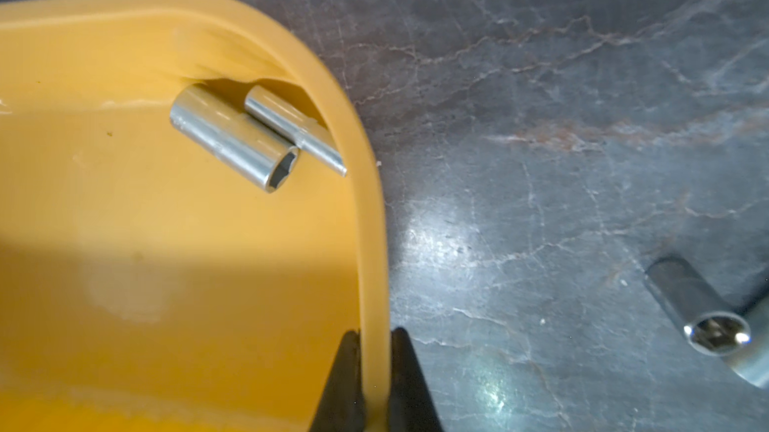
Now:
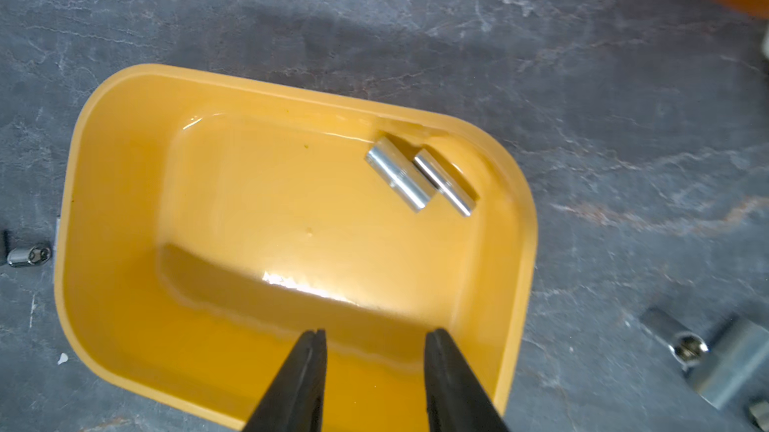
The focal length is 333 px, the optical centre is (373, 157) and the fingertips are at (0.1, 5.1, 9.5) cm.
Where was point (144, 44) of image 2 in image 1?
out of view
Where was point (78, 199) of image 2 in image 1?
out of view
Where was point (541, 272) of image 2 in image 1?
[486, 235]
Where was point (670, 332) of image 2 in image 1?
[686, 309]
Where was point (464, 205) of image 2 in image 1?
[335, 159]
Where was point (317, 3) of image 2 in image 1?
out of view
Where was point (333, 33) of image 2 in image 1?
out of view
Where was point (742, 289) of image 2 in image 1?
out of view
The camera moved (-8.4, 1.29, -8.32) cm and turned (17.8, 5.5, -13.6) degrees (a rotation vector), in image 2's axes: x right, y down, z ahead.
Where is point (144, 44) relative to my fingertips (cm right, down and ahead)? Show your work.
In image 1: out of view, so can't triangulate
Depth ≈ 24.9 cm
Right of the camera ≈ -17.2 cm
Down from the camera ≈ -7.9 cm
Offset = (right, down, depth) - fingertips = (-17.2, -7.9, 24.9) - (0.1, 5.1, 9.5) = (-17.3, -13.0, 15.4) cm
Would the fingertips close on that exact spot? no
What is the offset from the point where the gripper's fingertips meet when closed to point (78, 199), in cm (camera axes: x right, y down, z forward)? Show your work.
In image 1: out of view, so can't triangulate
Depth ≈ 18.6 cm
Right of the camera = (x - centre x) * depth / focal length = (78 - 373) * 18.6 / 333 = -16.5 cm
Down from the camera = (y - centre y) * depth / focal length = (199 - 157) * 18.6 / 333 = 2.3 cm
Offset = (right, down, depth) - fingertips = (-16.5, 2.3, 18.6) - (0.1, 5.1, 9.5) = (-16.6, -2.8, 9.1) cm
Would the fingertips close on that exact spot? no
